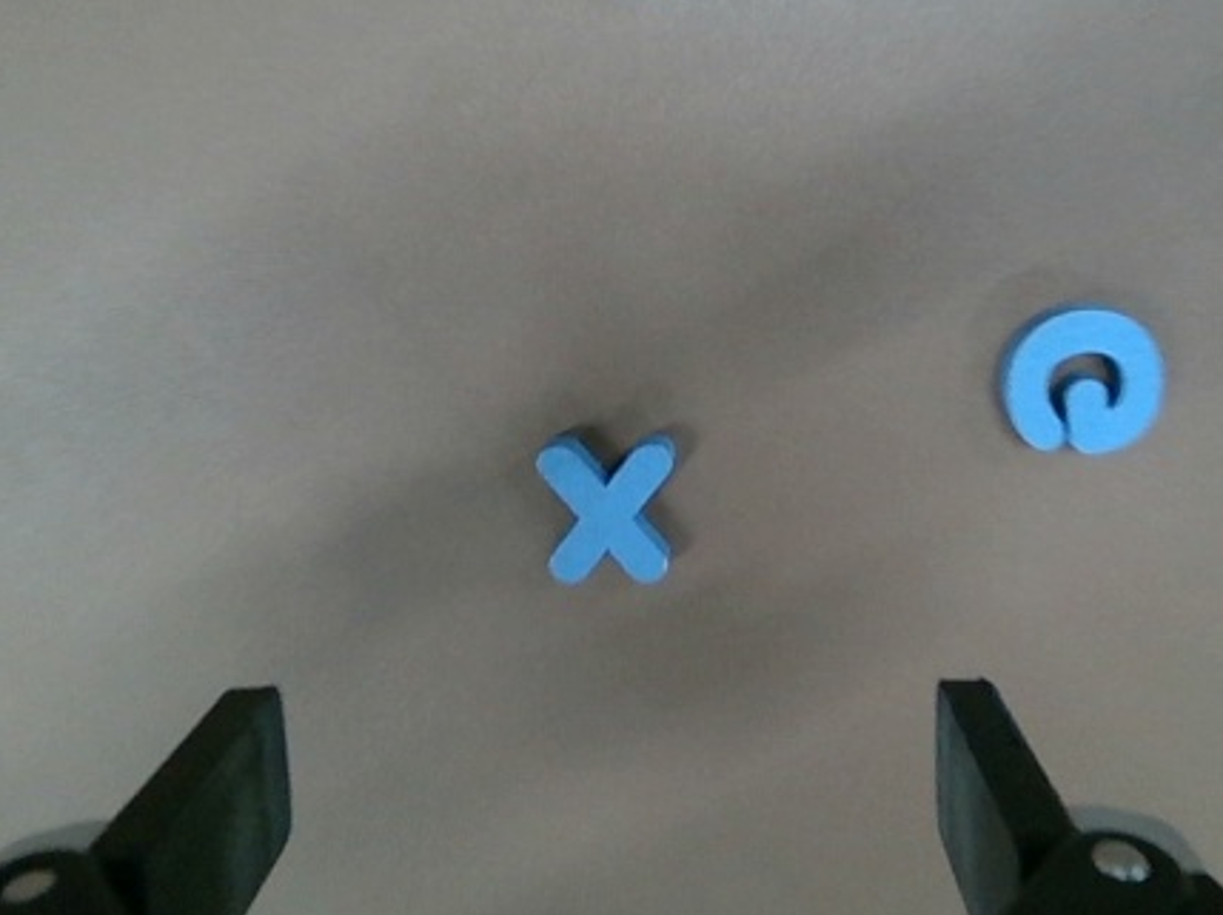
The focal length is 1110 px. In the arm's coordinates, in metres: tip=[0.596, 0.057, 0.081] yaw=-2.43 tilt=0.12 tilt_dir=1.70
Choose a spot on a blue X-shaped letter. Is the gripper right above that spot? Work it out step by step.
Blue X-shaped letter: at (614, 528)
Spot straight below the gripper: (656, 501)
Offset right in the image ≈ -0.009 m
Offset up in the image ≈ -0.006 m
Image right, in the arm's axes = (cos(yaw), sin(yaw)) = (cos(-2.43), sin(-2.43)) = (-0.757, -0.653)
Image up, in the arm's axes = (-sin(yaw), cos(yaw)) = (0.653, -0.757)
Move = offset right × image right + offset up × image up = -0.009 × (-0.757, -0.653) + (-0.006) × (0.653, -0.757) = (0.003, 0.010) m
New position = tip + move = (0.596, 0.057) + (0.003, 0.010) = (0.599, 0.067) m
Distance to move = √(0.003² + 0.010²) = 0.010 m
Lined up (within 0.02 m)? 0.010 < 0.02, so yes
